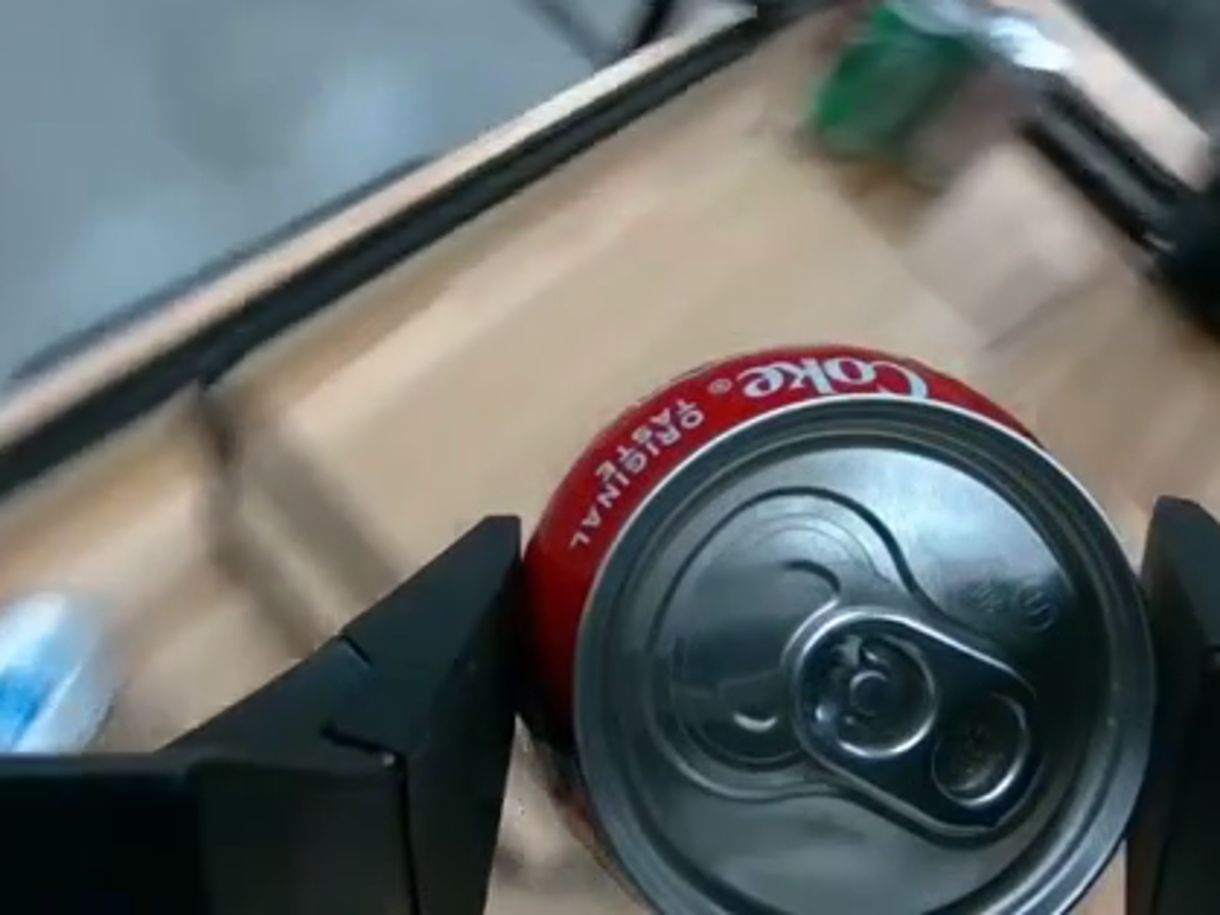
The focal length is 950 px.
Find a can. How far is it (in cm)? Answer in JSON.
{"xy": [845, 657], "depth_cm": 8.3}
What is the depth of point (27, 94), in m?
1.44
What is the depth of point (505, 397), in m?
0.47
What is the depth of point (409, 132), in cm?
162.3
